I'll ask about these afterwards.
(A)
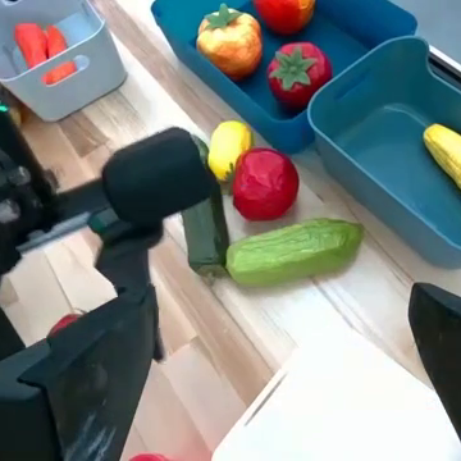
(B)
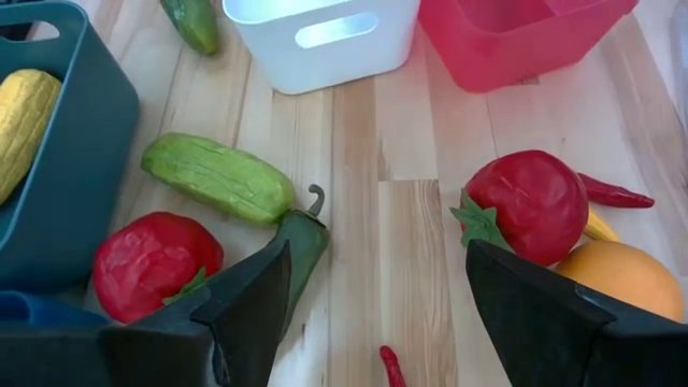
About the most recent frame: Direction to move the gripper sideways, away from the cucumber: right.
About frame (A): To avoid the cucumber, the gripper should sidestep left.
